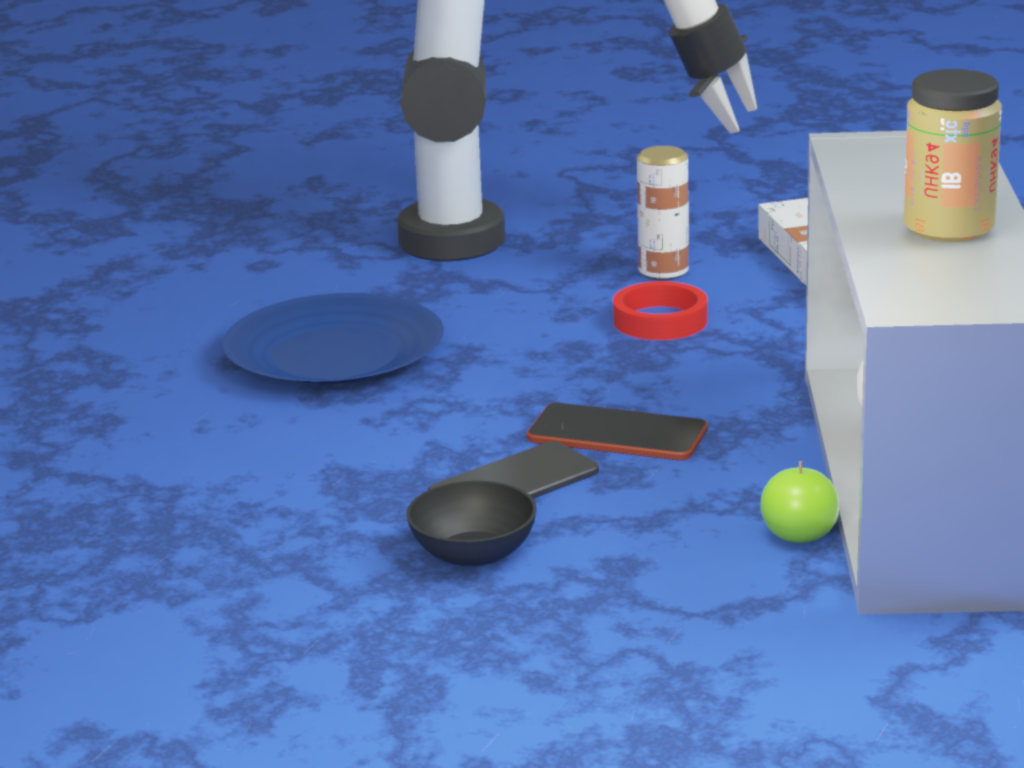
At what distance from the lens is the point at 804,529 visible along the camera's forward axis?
73.41 inches

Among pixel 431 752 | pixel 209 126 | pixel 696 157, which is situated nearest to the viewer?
pixel 431 752

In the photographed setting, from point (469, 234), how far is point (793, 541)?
72.4 cm

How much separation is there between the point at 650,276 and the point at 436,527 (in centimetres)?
59.5

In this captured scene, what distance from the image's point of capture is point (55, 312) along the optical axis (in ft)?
7.893

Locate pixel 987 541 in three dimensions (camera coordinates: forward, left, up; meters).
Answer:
(1.757, -0.364, -0.120)

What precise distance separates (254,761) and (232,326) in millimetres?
745

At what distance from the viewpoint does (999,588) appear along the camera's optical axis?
69.84 inches

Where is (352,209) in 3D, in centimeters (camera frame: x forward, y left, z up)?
(265.6, 18.4, 20.2)

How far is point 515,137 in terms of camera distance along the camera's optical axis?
2.870 metres

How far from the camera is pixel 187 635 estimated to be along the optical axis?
179.5 centimetres

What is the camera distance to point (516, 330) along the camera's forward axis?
2.317 metres

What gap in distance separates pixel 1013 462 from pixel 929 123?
27.6 centimetres

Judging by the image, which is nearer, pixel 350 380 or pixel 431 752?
pixel 431 752

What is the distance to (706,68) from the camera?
2.431 m

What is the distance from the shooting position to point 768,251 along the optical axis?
2488mm

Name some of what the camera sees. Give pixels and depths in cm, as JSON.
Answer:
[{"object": "plate", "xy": [333, 337], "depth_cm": 230.8}]

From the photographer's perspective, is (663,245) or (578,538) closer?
(578,538)
